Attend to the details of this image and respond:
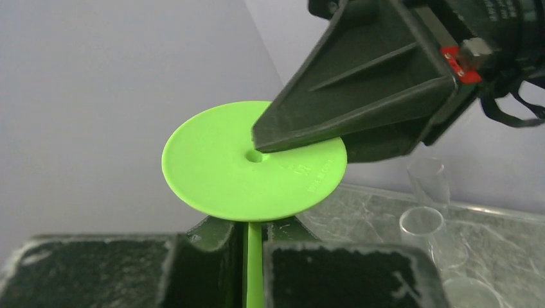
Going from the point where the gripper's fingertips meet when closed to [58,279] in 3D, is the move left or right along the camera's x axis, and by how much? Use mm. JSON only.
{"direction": "left", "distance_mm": 18}

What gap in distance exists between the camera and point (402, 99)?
10.6cm

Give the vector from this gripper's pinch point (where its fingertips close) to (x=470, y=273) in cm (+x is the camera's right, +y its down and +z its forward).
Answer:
(35.1, 18.8, 32.7)

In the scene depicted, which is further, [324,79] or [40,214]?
[40,214]

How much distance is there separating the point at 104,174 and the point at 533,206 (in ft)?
2.806

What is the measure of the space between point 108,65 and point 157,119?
0.459 ft

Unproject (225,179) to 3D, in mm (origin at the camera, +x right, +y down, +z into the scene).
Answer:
(-17, 9, 104)

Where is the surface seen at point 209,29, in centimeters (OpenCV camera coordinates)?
(-15.2, -31.2, 67.9)

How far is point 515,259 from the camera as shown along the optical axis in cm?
46.4

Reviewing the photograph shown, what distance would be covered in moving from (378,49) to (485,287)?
30.9cm

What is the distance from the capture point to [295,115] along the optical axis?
4.55 inches

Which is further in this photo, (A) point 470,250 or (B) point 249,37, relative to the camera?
(B) point 249,37

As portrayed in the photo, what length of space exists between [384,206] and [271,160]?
0.666 meters

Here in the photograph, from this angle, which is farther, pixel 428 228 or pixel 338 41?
pixel 428 228

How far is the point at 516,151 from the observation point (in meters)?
0.500

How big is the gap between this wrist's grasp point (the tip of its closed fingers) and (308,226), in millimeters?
653

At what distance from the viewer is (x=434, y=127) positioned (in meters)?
0.140

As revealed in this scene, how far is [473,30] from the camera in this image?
11.1cm

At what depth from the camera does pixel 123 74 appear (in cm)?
57.4

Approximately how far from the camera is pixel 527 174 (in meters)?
0.511

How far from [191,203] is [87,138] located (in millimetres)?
563

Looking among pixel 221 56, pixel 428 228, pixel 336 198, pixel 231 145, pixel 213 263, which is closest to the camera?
pixel 213 263

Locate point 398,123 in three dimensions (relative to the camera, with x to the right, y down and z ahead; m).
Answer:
(0.061, -0.016, 0.133)

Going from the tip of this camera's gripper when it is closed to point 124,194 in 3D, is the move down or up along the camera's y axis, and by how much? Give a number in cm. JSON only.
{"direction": "down", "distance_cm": 6.6}

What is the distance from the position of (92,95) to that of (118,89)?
5.0 cm

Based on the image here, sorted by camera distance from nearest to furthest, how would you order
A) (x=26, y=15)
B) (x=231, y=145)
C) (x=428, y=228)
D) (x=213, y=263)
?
(x=213, y=263)
(x=231, y=145)
(x=428, y=228)
(x=26, y=15)

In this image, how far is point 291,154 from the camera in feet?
0.365
